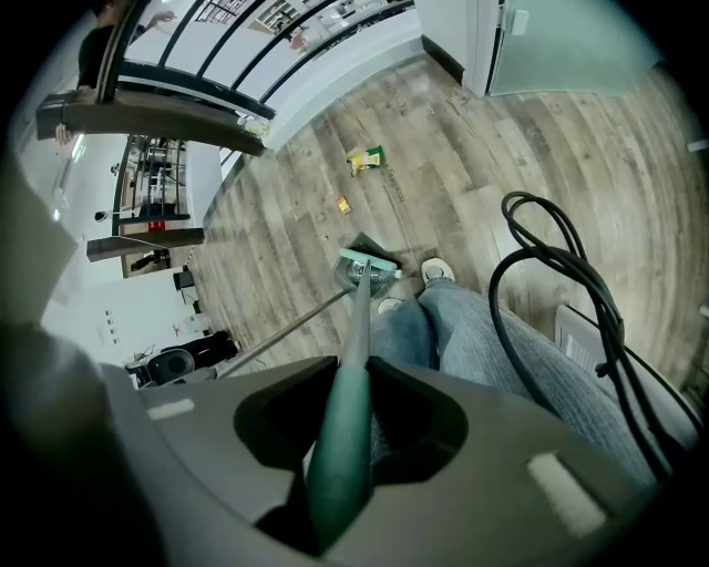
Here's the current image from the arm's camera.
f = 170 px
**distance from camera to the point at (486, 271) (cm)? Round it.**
Maybe 56 cm.

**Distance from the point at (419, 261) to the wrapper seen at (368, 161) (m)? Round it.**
About 0.48 m, straight-line.

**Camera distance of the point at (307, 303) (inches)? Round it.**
39 in or so.

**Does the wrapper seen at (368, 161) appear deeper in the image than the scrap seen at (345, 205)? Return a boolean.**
false

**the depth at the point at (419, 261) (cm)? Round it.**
Depth: 67 cm.

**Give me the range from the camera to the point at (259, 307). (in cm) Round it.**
Roughly 127 cm from the viewpoint.

